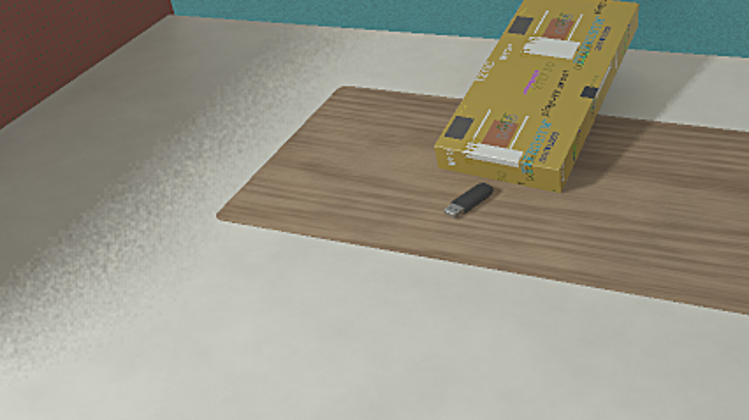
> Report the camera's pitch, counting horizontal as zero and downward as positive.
34 deg
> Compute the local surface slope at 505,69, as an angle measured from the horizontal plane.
13 deg
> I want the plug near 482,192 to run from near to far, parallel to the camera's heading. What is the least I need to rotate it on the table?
50 deg
